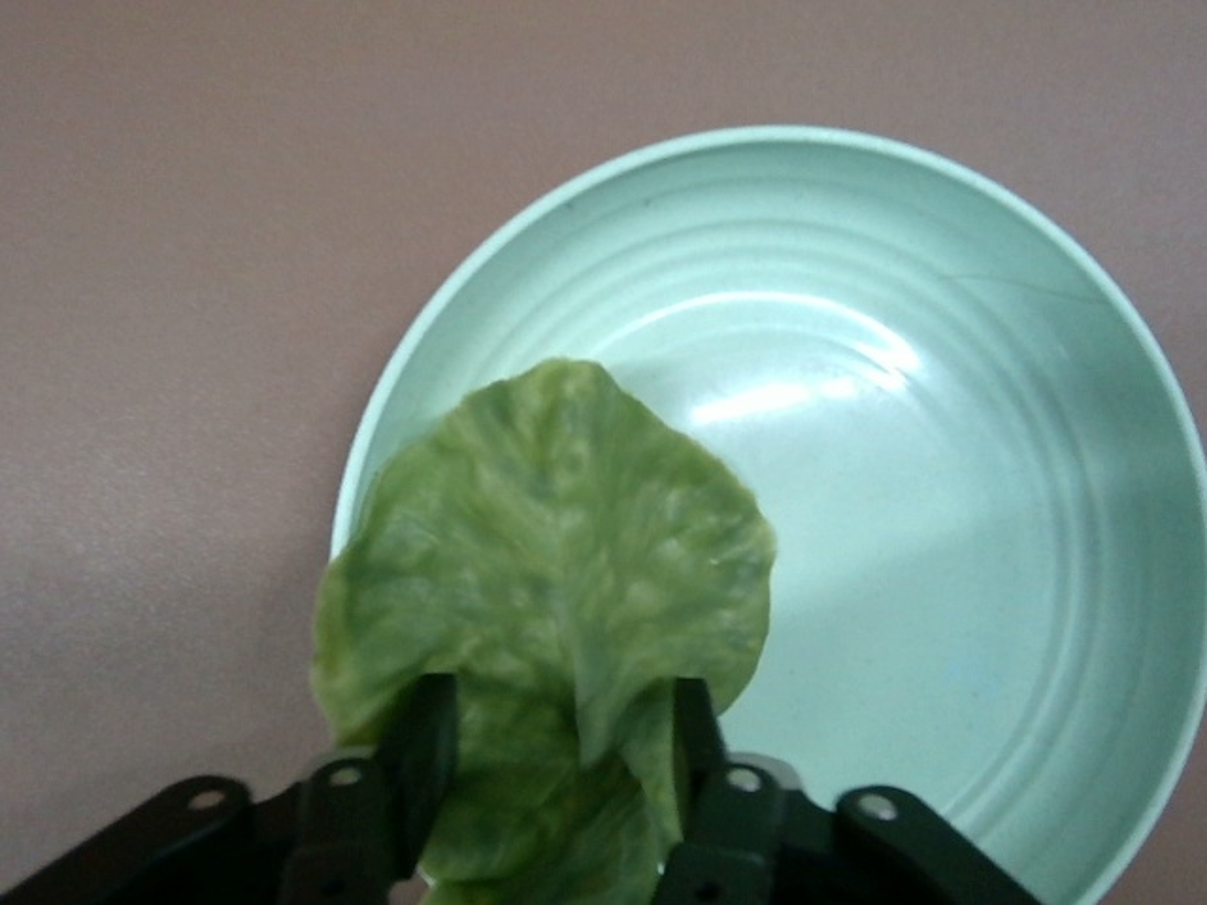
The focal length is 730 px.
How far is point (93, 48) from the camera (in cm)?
16.7
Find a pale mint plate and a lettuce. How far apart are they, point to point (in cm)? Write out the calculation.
Pale mint plate: pixel (949, 413), depth ≈ 18.4 cm
Lettuce: pixel (555, 551), depth ≈ 14.6 cm
Difference across the image ≈ 10.1 cm
Depth difference = 18.4 - 14.6 = 3.8 cm
Straight-line distance = √(difference across the image² + depth difference²) = √(10.1² + 3.8²) = 10.8 cm
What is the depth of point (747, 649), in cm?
15.8
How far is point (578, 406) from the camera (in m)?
0.152
